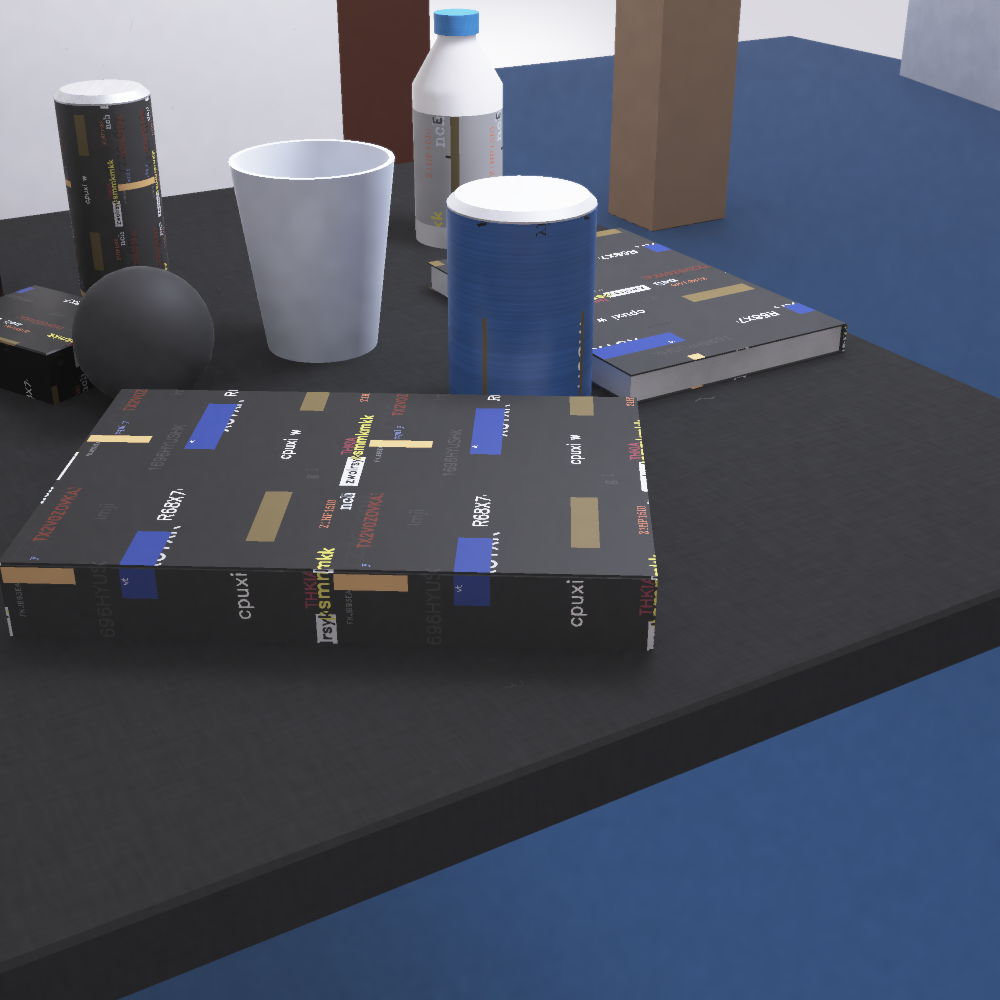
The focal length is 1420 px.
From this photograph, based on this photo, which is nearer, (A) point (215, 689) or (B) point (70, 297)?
(A) point (215, 689)

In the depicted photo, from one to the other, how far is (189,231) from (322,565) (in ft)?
1.831

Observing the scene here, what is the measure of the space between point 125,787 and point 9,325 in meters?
0.381

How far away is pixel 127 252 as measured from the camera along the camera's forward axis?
82.0 cm

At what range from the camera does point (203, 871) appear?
0.424 meters

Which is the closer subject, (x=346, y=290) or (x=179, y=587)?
(x=179, y=587)

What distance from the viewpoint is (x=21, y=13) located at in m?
1.208

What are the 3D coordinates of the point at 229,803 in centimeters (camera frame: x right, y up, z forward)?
(-8.6, -9.7, 45.2)

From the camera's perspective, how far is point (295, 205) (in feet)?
2.417

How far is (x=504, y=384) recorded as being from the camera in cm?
70.0

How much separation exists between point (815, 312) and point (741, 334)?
60 mm

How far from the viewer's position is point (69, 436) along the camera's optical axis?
27.62 inches

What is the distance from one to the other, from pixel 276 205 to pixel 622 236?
11.26 inches

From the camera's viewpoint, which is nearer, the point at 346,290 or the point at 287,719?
the point at 287,719

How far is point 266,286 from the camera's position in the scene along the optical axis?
2.539ft

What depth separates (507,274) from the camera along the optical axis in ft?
2.210

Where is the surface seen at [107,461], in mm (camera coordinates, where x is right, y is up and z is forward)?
(-167, 16, 603)
